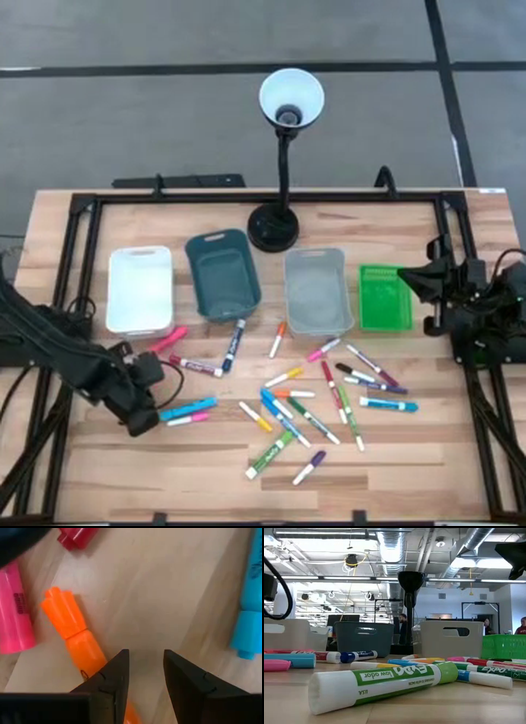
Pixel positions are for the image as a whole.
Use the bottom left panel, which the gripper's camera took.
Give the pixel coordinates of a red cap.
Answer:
(77, 536)

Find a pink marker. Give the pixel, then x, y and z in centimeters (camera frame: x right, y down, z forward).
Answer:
(9, 609), at (-6.7, -0.9, 9.6)

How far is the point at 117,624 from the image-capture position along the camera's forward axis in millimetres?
111

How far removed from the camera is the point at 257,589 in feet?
0.328

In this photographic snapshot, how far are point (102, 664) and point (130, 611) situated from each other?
36 millimetres

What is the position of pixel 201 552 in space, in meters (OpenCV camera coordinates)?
(0.043, -0.045, 0.108)

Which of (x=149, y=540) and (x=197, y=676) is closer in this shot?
(x=197, y=676)

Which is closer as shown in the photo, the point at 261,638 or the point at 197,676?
the point at 197,676

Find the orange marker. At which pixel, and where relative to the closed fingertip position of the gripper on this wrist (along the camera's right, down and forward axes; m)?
(74, 634), offset (-0.044, -0.015, -0.007)

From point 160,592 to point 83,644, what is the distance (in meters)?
0.056

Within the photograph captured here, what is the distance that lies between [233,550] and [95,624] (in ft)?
0.320

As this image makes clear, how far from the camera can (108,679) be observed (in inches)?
2.68

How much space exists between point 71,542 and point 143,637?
70 mm

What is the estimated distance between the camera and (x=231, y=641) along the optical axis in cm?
11.1

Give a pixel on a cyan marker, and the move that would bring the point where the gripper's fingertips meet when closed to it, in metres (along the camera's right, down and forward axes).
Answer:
(258, 593), offset (0.062, -0.039, -0.010)

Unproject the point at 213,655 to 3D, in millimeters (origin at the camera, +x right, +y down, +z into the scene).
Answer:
(54, 20, 115)

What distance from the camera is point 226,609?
0.369 ft

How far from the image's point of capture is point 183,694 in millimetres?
76

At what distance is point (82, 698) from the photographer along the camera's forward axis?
3.5 cm

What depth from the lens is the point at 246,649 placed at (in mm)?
104

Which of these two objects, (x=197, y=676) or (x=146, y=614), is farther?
(x=146, y=614)
